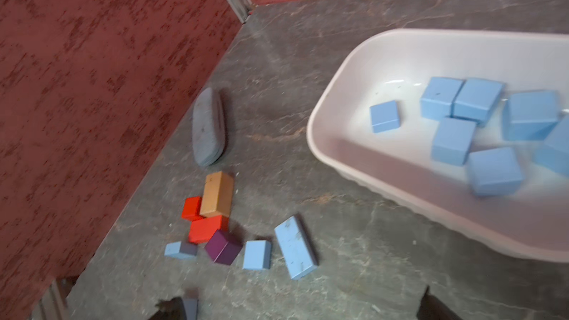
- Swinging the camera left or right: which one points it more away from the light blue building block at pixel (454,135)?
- Left
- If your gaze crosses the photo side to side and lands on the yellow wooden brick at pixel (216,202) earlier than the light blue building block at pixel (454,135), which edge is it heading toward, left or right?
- Right
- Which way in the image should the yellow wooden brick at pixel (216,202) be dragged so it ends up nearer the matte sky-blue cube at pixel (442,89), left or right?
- Right
